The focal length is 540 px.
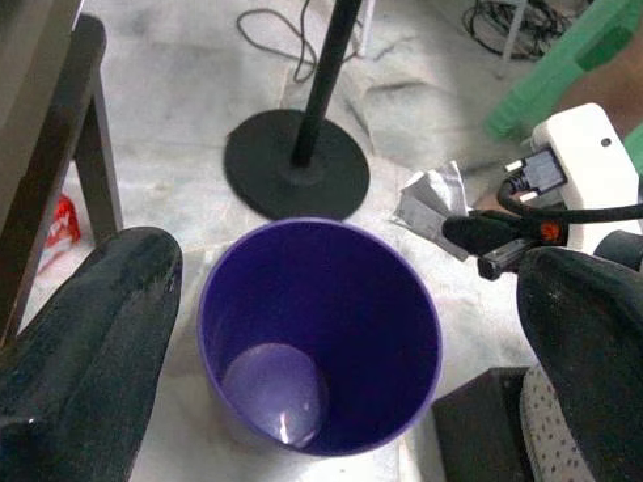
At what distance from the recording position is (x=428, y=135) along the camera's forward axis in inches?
48.14

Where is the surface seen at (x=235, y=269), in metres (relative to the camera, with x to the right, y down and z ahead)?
(-0.103, 0.034, 0.635)

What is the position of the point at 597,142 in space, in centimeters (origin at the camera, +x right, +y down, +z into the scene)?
(13.7, -4.9, 26.4)

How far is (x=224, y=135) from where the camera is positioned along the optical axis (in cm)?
105.7

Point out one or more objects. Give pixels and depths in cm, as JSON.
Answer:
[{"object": "bin", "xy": [324, 335], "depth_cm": 82.4}]

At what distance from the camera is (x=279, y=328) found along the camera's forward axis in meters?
0.826

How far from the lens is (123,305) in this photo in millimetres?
73

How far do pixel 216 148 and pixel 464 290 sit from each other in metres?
0.551

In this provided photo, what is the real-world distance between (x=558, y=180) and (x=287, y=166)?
2.647 feet

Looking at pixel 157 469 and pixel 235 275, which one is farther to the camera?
pixel 157 469

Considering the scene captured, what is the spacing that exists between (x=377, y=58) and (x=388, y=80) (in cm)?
7.7

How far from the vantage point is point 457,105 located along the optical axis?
1.307 m

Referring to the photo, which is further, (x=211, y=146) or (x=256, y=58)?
(x=256, y=58)

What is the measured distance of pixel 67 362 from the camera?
61mm

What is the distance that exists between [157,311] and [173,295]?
11 mm

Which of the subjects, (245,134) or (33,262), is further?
(245,134)

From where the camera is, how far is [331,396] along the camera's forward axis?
83.0 cm

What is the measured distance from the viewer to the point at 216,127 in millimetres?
1064
